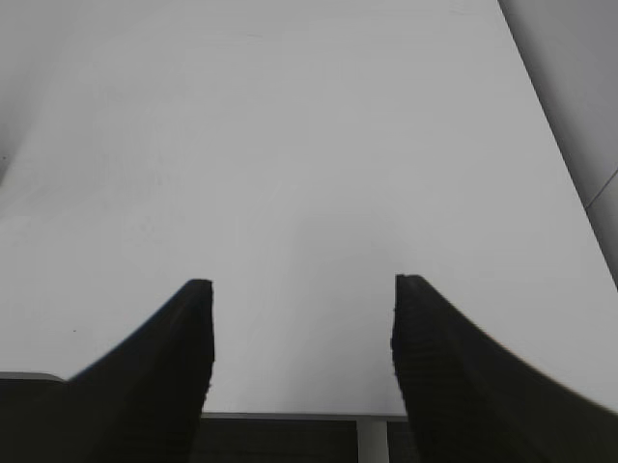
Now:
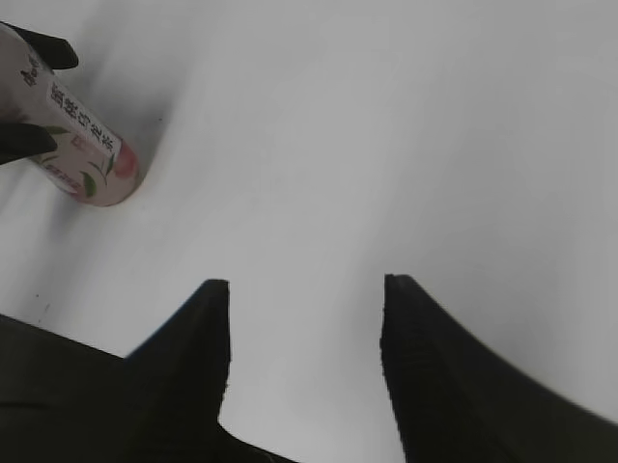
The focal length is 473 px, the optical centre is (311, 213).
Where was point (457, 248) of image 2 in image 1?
[302, 199]
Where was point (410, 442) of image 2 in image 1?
on the gripper
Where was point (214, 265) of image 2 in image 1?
[76, 258]
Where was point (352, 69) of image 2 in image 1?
[190, 89]
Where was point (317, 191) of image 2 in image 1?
[172, 180]
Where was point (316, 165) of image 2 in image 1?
[168, 161]
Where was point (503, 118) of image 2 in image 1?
[319, 106]
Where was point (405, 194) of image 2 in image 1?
[251, 169]
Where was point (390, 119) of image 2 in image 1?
[229, 119]
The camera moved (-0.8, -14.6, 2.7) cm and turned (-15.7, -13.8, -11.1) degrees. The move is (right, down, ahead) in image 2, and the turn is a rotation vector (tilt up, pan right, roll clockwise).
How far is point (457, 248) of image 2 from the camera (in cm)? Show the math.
In image 1: (302, 199)
Lens distortion: small
With the camera's turn undone = (302, 199) rotated by (15.7, 13.8, 11.1) degrees = (437, 73)
Parallax in y = 73 - 248 = -175 px
Pixels from centre = 73 - 213 = -140 px
Depth = (focal length * move down - pixels from centre * move ahead) / parallax = (473 * (-14.6) - (-140) * 2.7) / (-175) = (-6905.8 - (-378)) / (-175) = -6527.8 / (-175) = 37.3 cm
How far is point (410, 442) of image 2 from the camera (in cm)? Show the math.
In image 1: it moves with the camera, so can't triangulate
Depth by eye ~ 9.7 cm
